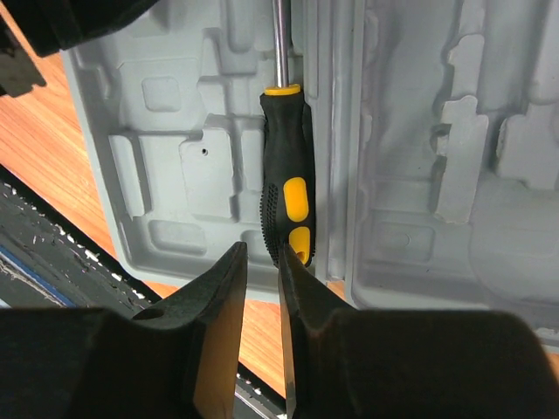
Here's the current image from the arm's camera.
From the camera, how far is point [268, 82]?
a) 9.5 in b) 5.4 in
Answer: b
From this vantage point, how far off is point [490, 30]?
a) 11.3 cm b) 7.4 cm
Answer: a
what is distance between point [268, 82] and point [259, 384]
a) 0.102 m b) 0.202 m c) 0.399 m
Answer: b
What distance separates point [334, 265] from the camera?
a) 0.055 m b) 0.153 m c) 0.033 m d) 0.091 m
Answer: b
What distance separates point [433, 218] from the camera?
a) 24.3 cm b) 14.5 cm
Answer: b
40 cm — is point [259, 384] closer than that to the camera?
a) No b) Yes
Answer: b
